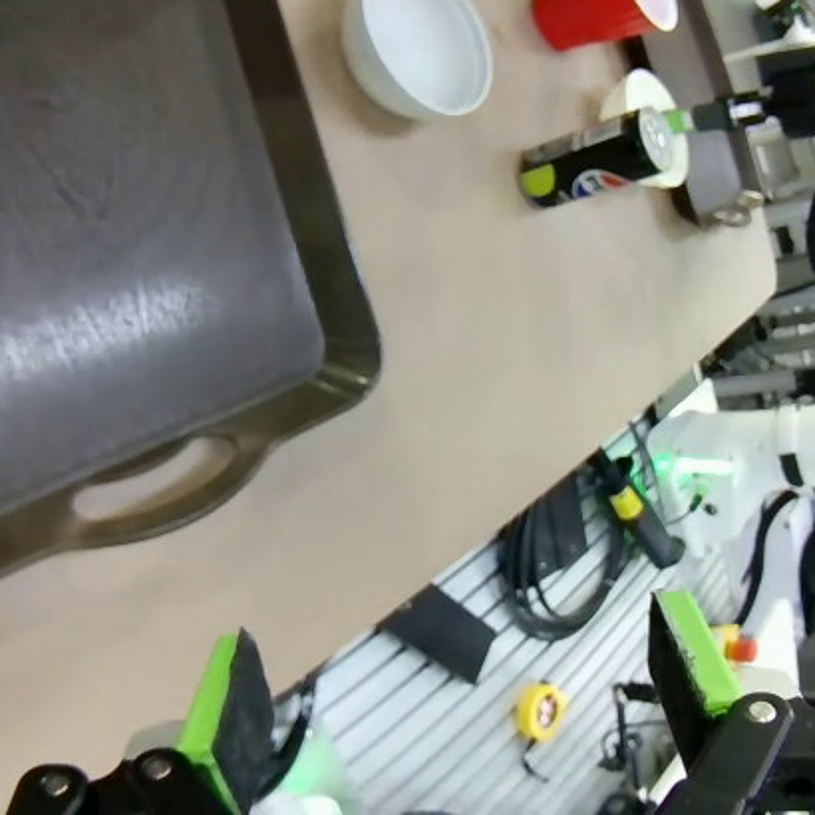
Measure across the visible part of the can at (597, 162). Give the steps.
Actual span ≈ 4.7 cm
Edges: (586, 130), (608, 190)
Span in pixels = sqrt((608 - 586)^2 + (190 - 130)^2) = 64 px
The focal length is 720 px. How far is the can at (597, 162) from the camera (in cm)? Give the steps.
Depth = focal length * actual span / span in pixels = 720 * 4.7 / 64 = 52.9 cm
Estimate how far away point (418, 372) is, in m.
0.45
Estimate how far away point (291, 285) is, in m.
0.38
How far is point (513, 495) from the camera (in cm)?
49.8
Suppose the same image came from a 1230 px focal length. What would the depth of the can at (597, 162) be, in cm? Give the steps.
Depth = focal length * actual span / span in pixels = 1230 * 4.7 / 64 = 90.3 cm
